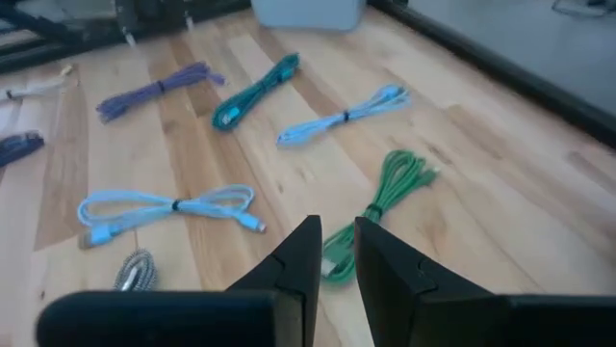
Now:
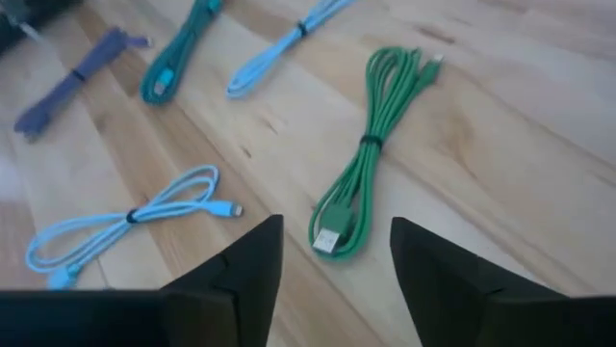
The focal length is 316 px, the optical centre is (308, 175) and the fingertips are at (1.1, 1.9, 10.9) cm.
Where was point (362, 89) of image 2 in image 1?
[377, 172]
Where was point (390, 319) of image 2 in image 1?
[355, 339]
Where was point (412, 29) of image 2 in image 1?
[423, 144]
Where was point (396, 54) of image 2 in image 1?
[407, 157]
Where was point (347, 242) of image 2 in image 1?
[341, 272]
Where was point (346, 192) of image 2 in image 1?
[348, 238]
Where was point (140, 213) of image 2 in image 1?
[182, 204]
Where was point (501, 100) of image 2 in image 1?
[471, 213]
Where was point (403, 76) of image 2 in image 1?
[409, 173]
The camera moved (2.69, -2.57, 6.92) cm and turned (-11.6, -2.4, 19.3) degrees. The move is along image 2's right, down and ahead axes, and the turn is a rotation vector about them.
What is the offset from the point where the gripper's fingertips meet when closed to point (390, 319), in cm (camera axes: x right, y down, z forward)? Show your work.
Same point in image 1: (355, 339)
Lens distortion: small
Corrected for the turn = (355, 339) rotated by (11.6, 2.4, -19.3) degrees = (403, 242)
Parallax in y = 242 - 319 = -77 px
Pixels from centre = 242 - 175 = 67 px
Depth = (focal length · move down - pixels from centre · move ahead) / parallax = (316 · (-2.57) - 67 · 6.92) / (-77) = (-812.12 - 463.64) / (-77) = -1275.76 / (-77) = 16.6 cm
Right of the camera = (x - centre x) · depth / focal length = (390 - 308) · 16.6 / 316 = 4.3 cm
Down from the camera = (y - centre y) · depth / focal length = (319 - 175) · 16.6 / 316 = 7.6 cm
From the fingertips = (right, down, depth) - fingertips = (4.3, 7.6, 16.6) - (1.1, 1.9, 10.9) = (3.2, 5.7, 5.7) cm
Between the fingers? no
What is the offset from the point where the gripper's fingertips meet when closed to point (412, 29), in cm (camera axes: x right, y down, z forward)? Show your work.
Same point in image 1: (423, 144)
Lens distortion: small
Corrected for the turn = (423, 144) rotated by (11.6, 2.4, -19.3) degrees = (416, 35)
Parallax in y = 35 - 29 = 6 px, too small to triangulate
Depth by eye ≈ 24.3 cm
Right of the camera = (x - centre x) · depth / focal length = (412 - 308) · 24.3 / 316 = 8.0 cm
Down from the camera = (y - centre y) · depth / focal length = (29 - 175) · 24.3 / 316 = -11.2 cm
From the fingertips = (right, down, depth) - fingertips = (8.0, -11.2, 24.3) - (1.1, 1.9, 10.9) = (6.9, -13.1, 13.4) cm
Between the fingers? no
